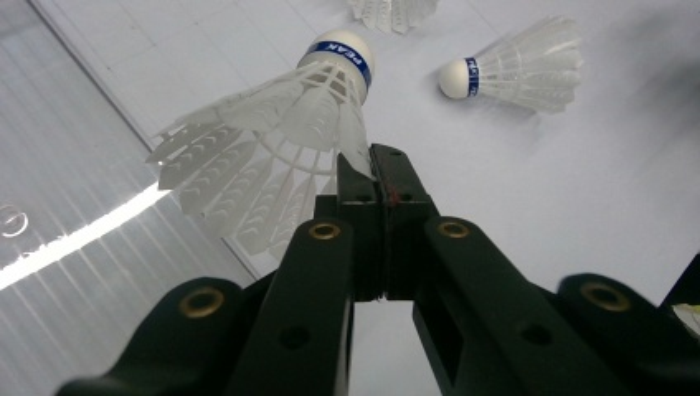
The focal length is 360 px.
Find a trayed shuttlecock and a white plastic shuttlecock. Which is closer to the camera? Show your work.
Trayed shuttlecock: at (382, 18), depth ≈ 25.5 cm
White plastic shuttlecock: at (524, 70), depth ≈ 22.3 cm
Compare the depths: 22.3 < 25.5
Closer: white plastic shuttlecock
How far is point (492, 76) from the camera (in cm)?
23.0
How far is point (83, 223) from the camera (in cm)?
18.9
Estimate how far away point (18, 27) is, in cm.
20.7
